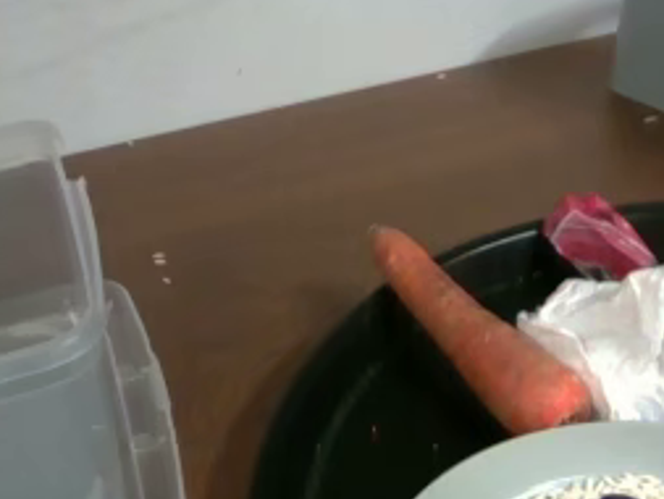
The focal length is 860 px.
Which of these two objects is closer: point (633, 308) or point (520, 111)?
point (633, 308)

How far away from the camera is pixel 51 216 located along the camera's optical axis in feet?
1.31

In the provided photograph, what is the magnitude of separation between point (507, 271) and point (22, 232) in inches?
9.23

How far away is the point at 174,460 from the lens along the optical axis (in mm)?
336

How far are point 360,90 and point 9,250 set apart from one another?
0.34 metres

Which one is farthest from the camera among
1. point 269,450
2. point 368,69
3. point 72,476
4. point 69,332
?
point 368,69

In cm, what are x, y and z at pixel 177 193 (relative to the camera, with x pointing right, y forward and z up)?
(-10.1, 54.4, 3.7)

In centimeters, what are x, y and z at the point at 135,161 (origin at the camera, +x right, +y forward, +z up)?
(-14.0, 59.0, 6.2)

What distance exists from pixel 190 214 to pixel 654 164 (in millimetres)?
270

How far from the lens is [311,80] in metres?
0.65

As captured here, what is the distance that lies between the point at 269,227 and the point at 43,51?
21.6 cm

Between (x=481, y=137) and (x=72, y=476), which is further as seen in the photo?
(x=481, y=137)

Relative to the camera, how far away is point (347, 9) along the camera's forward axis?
2.061 ft

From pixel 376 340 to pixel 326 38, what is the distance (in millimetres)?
322

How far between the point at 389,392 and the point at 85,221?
0.476ft

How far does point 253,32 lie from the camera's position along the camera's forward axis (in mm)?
613

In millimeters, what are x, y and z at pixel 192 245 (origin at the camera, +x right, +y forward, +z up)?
(-81, 487, 2)

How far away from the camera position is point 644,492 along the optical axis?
0.30m

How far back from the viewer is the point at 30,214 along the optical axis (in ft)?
1.31

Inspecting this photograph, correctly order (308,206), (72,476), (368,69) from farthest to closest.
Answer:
(368,69), (308,206), (72,476)

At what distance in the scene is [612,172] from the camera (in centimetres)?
52.0

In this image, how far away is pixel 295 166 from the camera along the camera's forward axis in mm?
559

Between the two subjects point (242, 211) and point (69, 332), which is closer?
point (69, 332)
